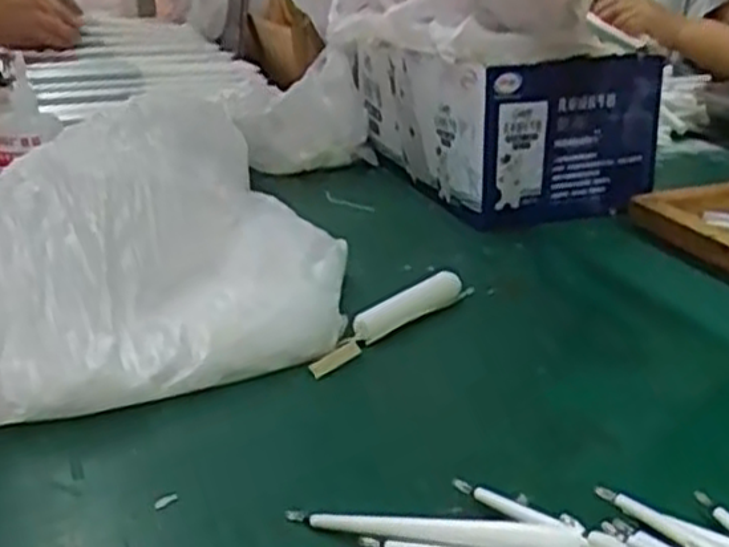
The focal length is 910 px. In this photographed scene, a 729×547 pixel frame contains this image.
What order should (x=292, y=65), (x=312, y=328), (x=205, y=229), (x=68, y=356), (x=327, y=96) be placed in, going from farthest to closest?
(x=292, y=65) → (x=327, y=96) → (x=205, y=229) → (x=312, y=328) → (x=68, y=356)

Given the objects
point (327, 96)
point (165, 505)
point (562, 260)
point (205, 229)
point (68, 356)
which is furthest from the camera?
point (327, 96)

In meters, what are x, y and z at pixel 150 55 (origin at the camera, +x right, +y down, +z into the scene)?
(-0.273, -0.278, 1.159)

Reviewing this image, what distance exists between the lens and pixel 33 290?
0.478 metres

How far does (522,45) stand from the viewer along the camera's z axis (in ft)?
2.432

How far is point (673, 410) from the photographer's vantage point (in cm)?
47.2

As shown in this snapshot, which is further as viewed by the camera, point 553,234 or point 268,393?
point 553,234

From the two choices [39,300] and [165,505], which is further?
[39,300]

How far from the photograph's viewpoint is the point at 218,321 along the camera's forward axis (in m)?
0.492

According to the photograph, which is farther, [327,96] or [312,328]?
[327,96]

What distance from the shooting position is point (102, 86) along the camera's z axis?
3.396ft

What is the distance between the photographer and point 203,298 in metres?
0.507

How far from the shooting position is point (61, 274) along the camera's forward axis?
1.594 ft

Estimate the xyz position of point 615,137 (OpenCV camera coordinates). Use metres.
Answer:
(0.202, -0.110, 0.738)

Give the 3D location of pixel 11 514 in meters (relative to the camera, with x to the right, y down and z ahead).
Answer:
(-0.154, 0.105, 0.395)

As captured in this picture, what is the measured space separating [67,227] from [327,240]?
0.561 feet

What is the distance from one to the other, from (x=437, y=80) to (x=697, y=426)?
39.2 centimetres

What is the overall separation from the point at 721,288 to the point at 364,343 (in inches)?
10.08

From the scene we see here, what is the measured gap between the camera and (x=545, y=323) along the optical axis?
1.889 feet

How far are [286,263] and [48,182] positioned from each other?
14.5 centimetres

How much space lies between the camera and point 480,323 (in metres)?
0.573

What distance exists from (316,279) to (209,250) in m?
0.086

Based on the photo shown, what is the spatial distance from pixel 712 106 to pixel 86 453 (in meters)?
0.819
